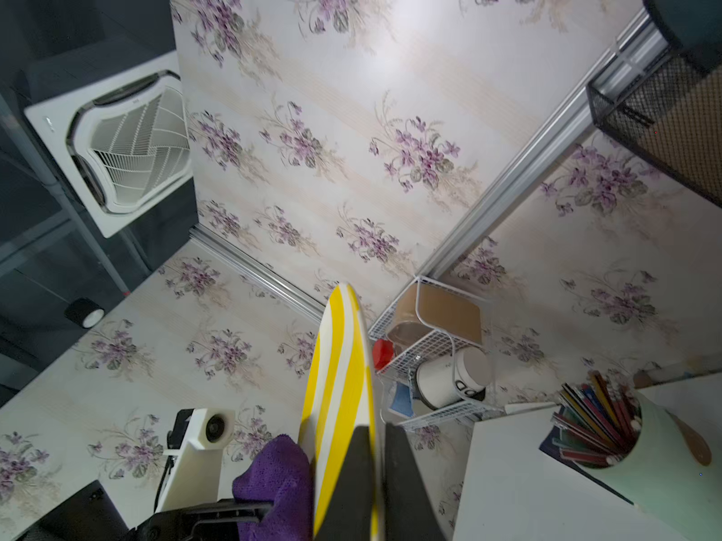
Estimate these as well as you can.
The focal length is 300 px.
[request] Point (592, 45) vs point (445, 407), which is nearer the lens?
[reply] point (592, 45)
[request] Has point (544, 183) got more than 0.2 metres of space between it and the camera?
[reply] yes
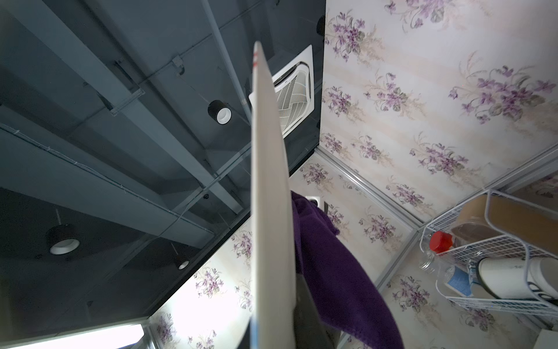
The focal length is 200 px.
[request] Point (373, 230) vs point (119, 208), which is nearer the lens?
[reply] point (373, 230)
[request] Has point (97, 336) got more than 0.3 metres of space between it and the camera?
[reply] yes
